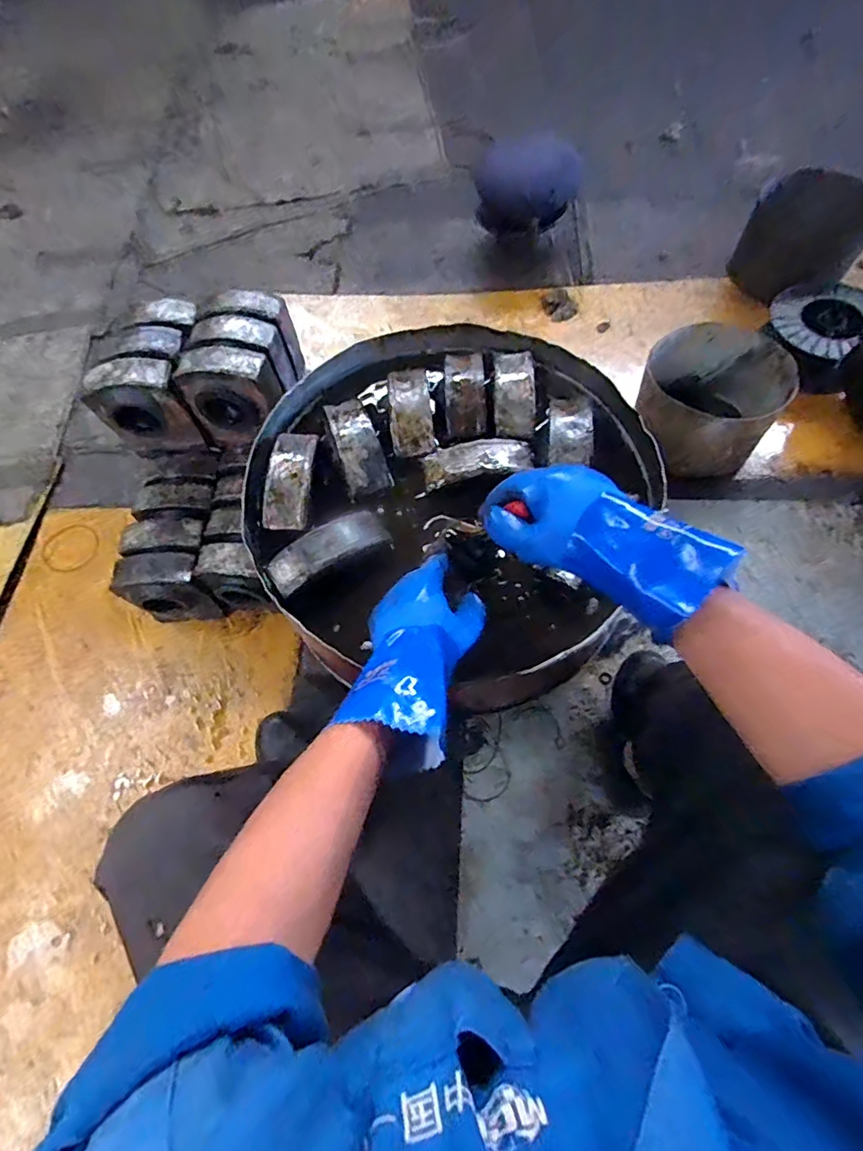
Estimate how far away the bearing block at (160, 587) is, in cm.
103.6
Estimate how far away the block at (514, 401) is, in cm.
78.2
